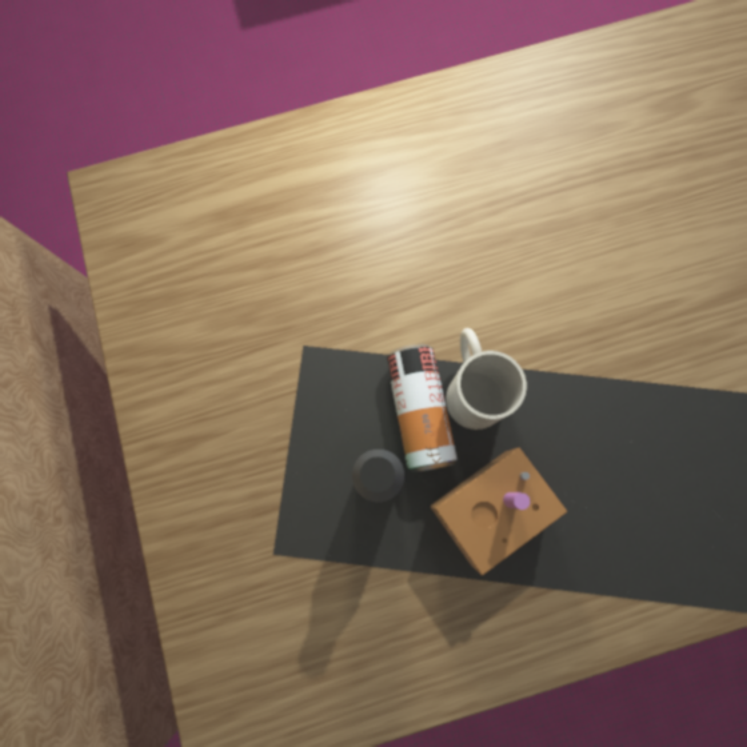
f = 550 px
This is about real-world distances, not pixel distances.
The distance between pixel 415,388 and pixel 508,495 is 14.4 cm.
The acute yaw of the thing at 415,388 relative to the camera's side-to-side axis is 80°.
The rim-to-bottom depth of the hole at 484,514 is 0.5 cm.
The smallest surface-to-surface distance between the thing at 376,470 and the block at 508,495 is 4.0 cm.
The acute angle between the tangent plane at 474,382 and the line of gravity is 89°.
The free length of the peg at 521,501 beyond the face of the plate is 4.7 cm.
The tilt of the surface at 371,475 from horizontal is 0°.
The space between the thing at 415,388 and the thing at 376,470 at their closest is 0.8 cm.
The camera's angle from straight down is 12°.
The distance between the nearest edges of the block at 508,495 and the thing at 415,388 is 2.2 cm.
